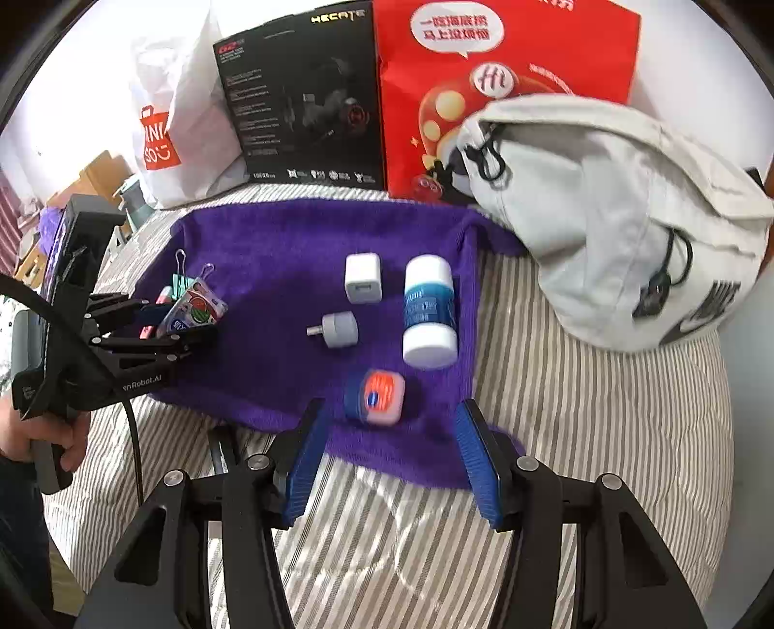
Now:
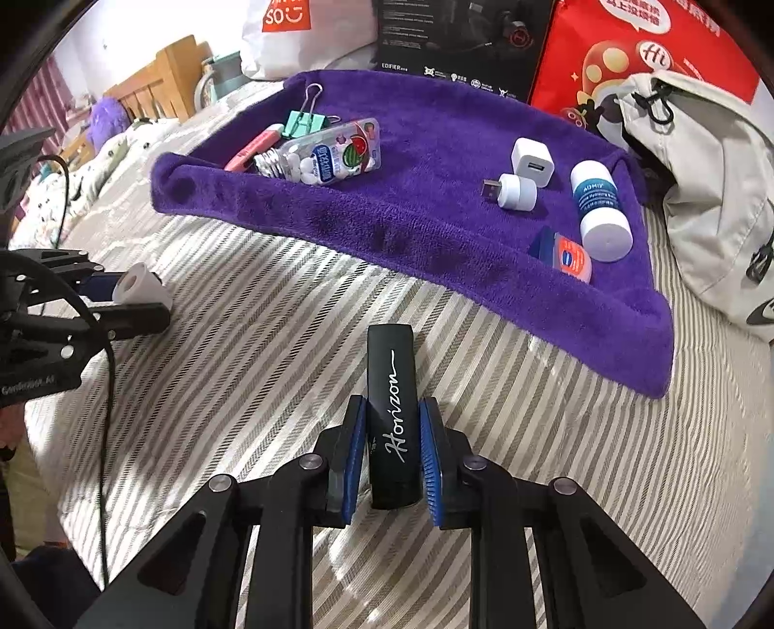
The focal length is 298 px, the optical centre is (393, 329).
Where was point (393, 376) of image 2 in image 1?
hidden
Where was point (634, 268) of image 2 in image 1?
[456, 380]
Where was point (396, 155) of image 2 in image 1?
[252, 307]
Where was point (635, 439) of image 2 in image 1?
[481, 531]
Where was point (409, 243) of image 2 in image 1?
[245, 420]
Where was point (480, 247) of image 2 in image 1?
[280, 425]
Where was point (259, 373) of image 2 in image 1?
hidden
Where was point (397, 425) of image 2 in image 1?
hidden
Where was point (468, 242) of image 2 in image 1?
[272, 422]
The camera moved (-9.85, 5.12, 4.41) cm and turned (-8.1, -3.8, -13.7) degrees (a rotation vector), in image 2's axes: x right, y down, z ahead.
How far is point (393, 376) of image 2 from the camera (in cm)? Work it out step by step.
In image 1: hidden, so can't triangulate
Depth by eye ≈ 12.2 cm
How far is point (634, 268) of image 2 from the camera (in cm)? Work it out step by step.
In image 1: (456, 380)
Lens distortion: too large to triangulate
Depth by eye ≈ 13.0 cm
